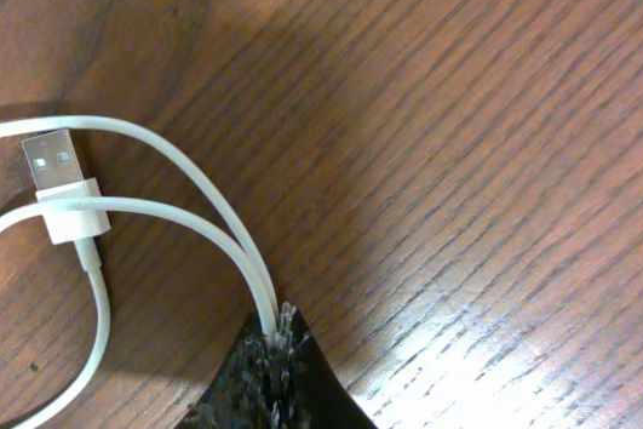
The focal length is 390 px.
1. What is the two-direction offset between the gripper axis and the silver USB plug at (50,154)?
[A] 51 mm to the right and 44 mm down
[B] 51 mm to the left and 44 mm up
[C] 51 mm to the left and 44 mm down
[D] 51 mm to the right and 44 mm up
[B] 51 mm to the left and 44 mm up
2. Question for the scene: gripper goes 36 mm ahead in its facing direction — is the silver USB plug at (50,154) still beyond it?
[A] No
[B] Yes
[A] No
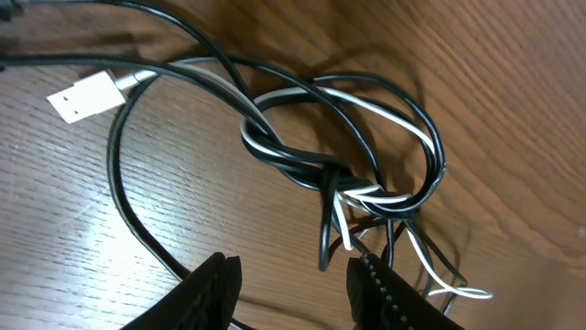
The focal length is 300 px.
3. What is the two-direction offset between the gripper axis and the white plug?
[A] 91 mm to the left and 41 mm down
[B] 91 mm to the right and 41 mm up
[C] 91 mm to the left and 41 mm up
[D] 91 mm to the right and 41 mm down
[C] 91 mm to the left and 41 mm up
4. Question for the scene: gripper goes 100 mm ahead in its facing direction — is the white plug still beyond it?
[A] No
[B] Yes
[A] No
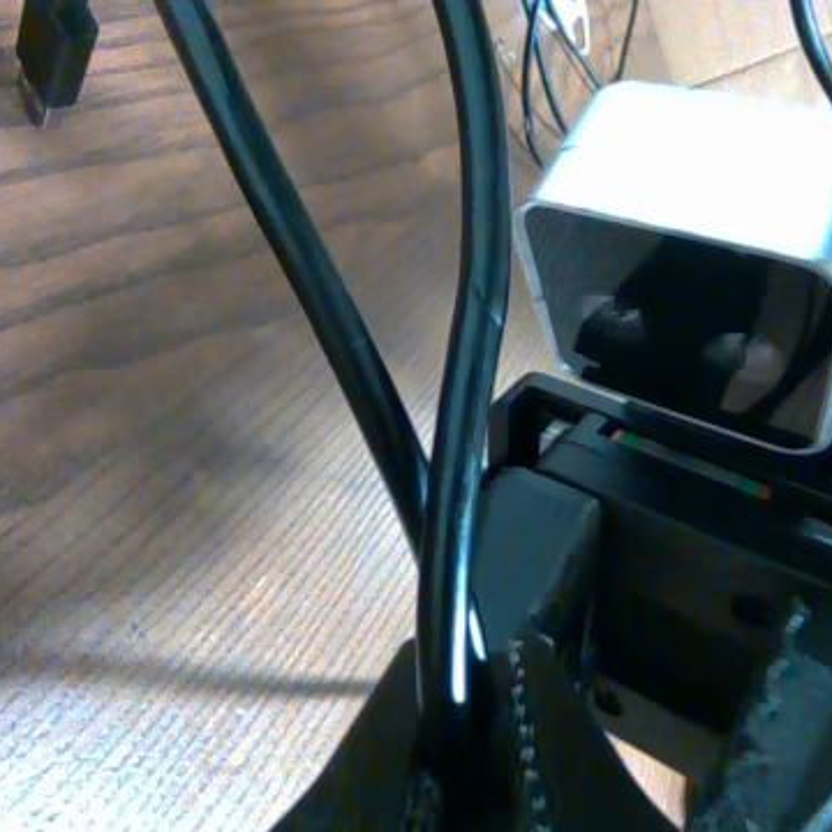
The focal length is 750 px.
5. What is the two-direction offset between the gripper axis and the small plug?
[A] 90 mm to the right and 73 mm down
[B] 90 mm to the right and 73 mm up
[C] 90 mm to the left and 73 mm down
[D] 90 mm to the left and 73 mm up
[D] 90 mm to the left and 73 mm up
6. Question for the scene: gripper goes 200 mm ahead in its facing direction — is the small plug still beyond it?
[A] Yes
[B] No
[B] No
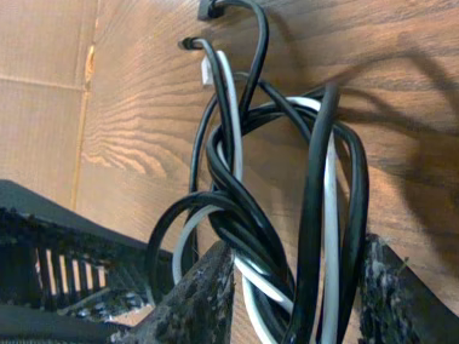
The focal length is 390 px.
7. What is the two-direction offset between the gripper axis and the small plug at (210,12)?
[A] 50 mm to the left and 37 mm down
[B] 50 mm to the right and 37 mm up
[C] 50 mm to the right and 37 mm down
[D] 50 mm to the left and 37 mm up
[D] 50 mm to the left and 37 mm up
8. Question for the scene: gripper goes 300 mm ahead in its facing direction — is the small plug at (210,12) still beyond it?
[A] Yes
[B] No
[B] No
